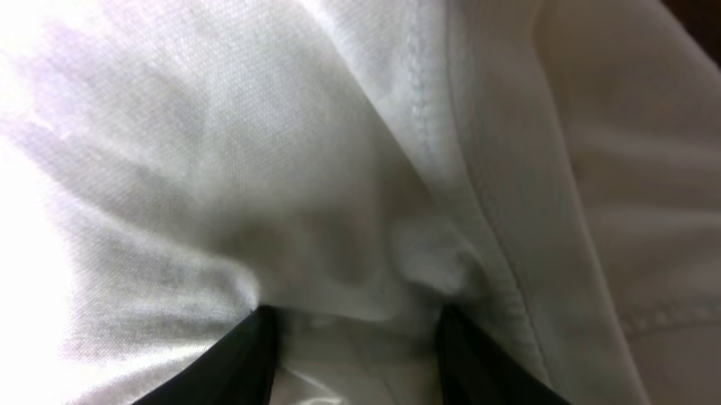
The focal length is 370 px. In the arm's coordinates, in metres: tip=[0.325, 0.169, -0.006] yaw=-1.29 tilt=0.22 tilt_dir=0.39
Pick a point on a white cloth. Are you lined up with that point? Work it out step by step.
White cloth: pixel (373, 169)
Where the gripper would land: (356, 334)
Error right in the picture ≈ 0.004 m
Error up in the picture ≈ 0.044 m
Picture right, in the arm's axes = (cos(yaw), sin(yaw)) = (cos(-1.29), sin(-1.29)) = (0.277, -0.961)
Picture up, in the arm's axes = (-sin(yaw), cos(yaw)) = (0.961, 0.277)
Move = error right · picture right + error up · picture up = 0.004 · (0.277, -0.961) + 0.044 · (0.961, 0.277) = (0.043, 0.008) m
Target = tip + move = (0.325, 0.169) + (0.043, 0.008) = (0.368, 0.177) m
Distance to move = √(0.043² + 0.008²) = 0.044 m
Lined up (within 0.02 m)? 0.044 ≥ 0.02, so no
